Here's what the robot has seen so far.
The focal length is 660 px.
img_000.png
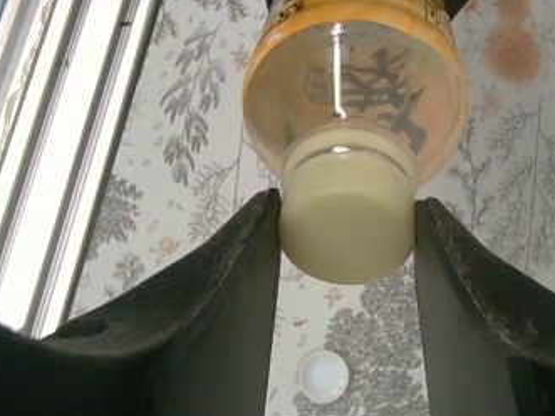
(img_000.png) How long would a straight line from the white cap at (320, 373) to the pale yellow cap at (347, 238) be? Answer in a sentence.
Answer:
The Euclidean distance from the white cap at (320, 373) to the pale yellow cap at (347, 238) measures 0.307m.
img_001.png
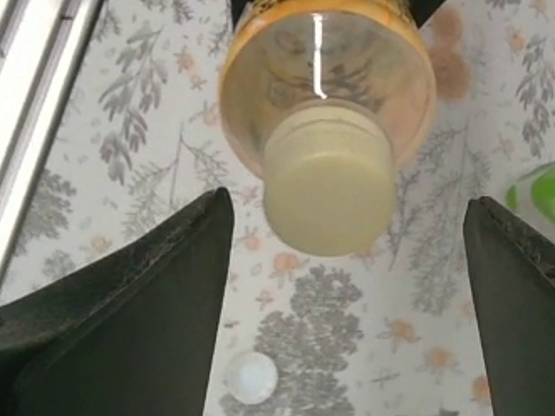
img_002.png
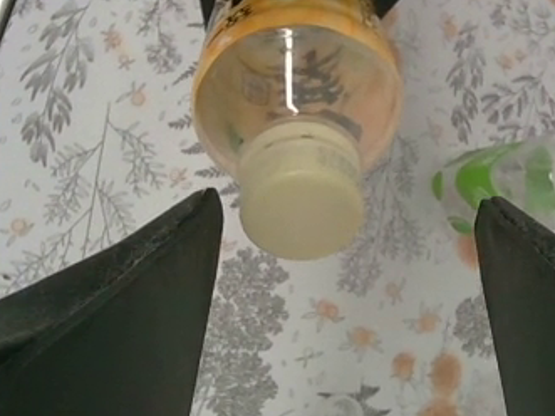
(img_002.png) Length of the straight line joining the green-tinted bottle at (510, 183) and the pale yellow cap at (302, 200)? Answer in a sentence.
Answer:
A string stretched from the green-tinted bottle at (510, 183) to the pale yellow cap at (302, 200) would measure 0.299m.
